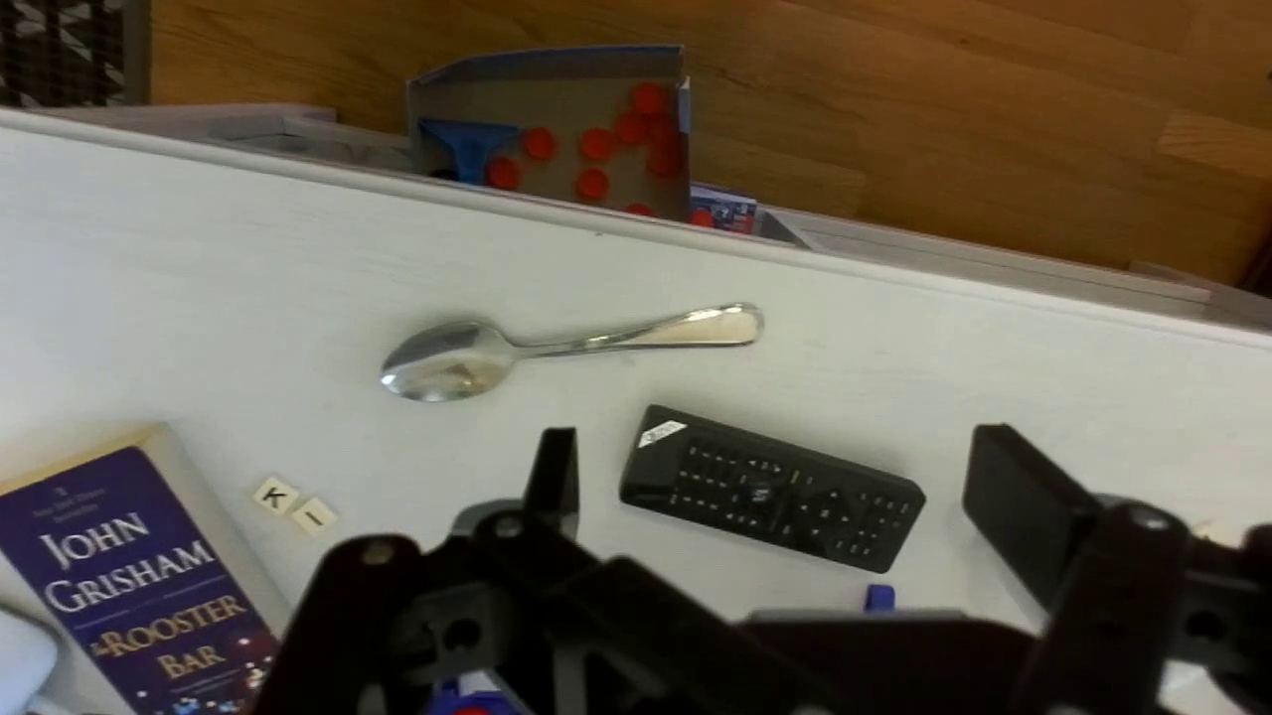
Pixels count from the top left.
Query: What is the depth value of the spoon near (448, 361)?
Result: 363mm
Query: What size is the black remote near (776, 488) along its longest edge?
Result: 158mm
Query: Give an estimate of the distance between the black remote near (776, 488) and the spoon near (448, 361).
Result: 183mm
Query: How far does the black remote near (776, 488) lie from the point of view of this shot?
Result: 390mm
